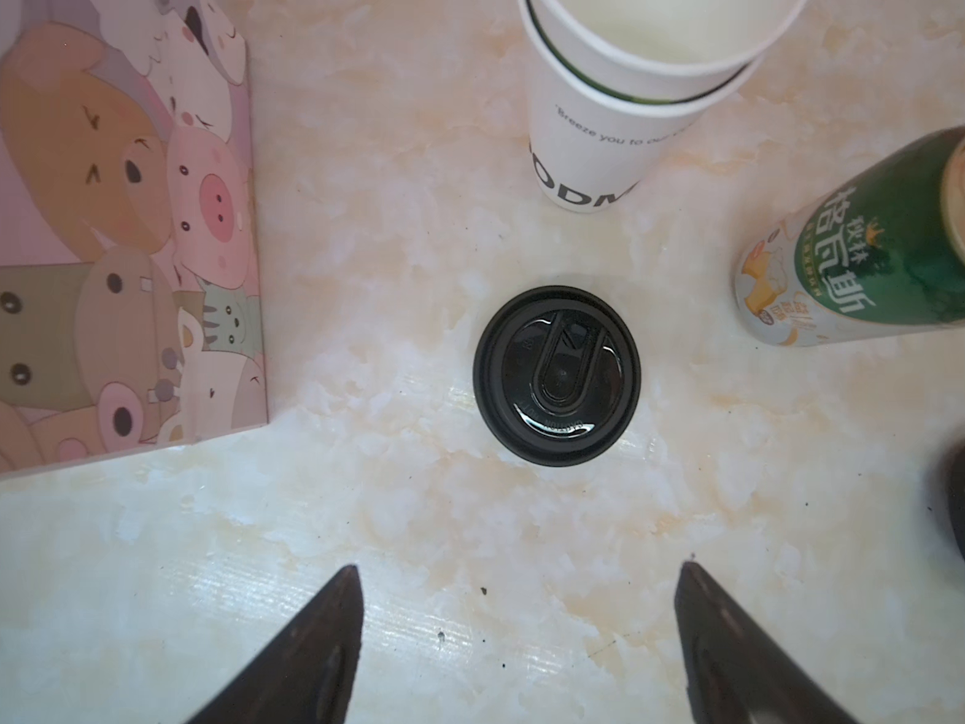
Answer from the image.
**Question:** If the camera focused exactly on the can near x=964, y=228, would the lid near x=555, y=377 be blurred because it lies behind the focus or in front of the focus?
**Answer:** behind the focus

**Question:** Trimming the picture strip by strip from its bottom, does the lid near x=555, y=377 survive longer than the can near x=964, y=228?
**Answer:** no

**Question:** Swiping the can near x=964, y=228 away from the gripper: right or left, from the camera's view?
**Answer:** right

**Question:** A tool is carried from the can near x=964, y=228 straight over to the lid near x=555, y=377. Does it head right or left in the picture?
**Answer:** left

